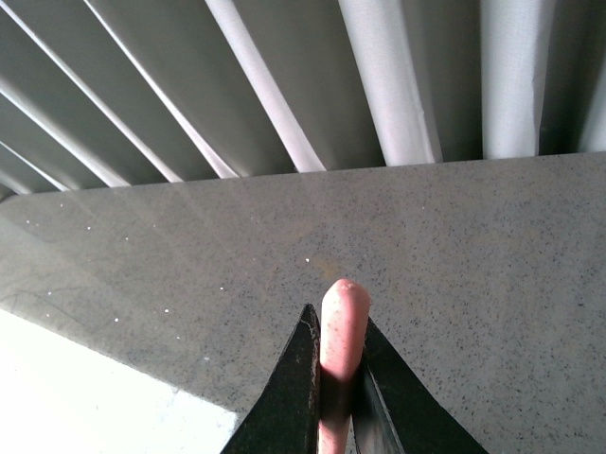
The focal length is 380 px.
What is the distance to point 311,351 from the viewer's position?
0.078 m

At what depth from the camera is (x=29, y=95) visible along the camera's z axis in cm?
57.6

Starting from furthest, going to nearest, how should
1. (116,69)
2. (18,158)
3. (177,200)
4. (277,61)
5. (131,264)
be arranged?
(18,158) > (177,200) > (131,264) > (116,69) > (277,61)

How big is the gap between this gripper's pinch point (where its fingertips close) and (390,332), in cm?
29.4

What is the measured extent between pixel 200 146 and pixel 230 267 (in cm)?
20.3

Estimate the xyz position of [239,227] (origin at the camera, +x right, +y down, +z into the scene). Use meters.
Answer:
(-0.092, -0.005, 0.544)

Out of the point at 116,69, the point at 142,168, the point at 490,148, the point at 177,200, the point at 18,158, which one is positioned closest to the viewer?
the point at 490,148

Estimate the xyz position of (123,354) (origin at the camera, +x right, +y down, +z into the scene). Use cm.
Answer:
(-23.0, 15.8, 47.9)

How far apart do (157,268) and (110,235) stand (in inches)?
6.34

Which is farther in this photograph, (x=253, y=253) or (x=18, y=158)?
(x=18, y=158)

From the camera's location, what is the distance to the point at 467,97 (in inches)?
17.32

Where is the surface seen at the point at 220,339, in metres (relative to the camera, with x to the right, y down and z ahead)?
(-0.097, 0.126, 0.440)

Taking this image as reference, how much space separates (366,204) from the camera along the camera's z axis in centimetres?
48.3

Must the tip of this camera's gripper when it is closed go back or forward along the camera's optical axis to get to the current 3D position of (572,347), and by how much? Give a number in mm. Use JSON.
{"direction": "forward", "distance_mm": 210}

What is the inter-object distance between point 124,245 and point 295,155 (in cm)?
32.3

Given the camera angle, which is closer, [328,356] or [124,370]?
[328,356]

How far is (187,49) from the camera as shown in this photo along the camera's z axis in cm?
45.9

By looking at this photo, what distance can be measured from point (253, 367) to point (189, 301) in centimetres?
14.2

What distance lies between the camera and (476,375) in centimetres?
32.3

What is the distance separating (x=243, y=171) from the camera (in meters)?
0.608

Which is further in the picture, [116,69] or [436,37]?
[116,69]

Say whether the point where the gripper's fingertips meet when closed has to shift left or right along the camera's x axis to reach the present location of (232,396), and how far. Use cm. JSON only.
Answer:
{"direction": "left", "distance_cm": 8.1}

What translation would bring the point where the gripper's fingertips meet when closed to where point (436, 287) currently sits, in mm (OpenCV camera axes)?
(129, 35, 284)

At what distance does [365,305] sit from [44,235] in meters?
0.840

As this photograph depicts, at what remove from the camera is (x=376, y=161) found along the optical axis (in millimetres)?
549

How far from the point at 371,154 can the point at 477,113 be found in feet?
0.487

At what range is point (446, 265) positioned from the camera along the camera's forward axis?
0.395 m
